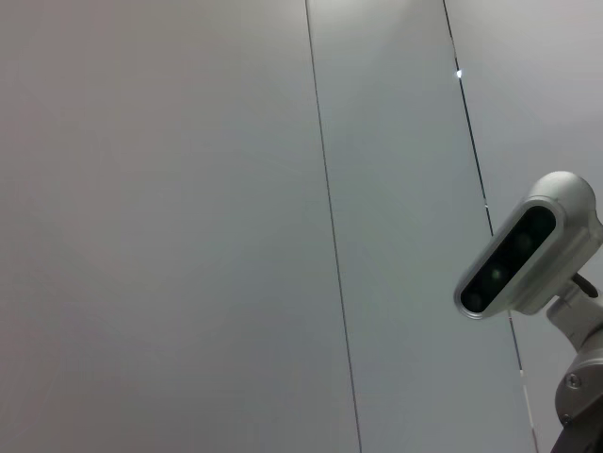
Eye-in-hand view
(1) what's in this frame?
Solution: A silver camera-like device with a dark front sits on a mount at the right, in front of plain pale panels with thin seams.
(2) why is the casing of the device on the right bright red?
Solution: It's not red, it's silver-grey.
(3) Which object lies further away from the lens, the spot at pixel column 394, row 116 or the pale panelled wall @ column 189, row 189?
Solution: The spot at pixel column 394, row 116
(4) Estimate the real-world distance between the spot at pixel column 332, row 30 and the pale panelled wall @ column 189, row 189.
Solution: About 35.1 centimeters
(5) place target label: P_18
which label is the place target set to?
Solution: The place target is set to P_18.
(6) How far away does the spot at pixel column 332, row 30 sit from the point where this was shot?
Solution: About 78.1 centimeters
